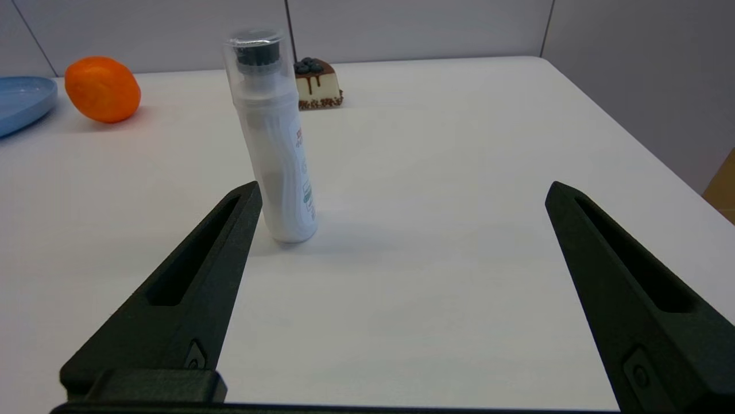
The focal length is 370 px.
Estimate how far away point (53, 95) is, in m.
0.510
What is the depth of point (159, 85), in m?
0.590
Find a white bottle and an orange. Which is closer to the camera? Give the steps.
White bottle: at (275, 137), depth ~ 24.5 cm
Orange: at (103, 88), depth ~ 44.7 cm
Comparison: 24.5 < 44.7
Answer: white bottle
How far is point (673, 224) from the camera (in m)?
0.300
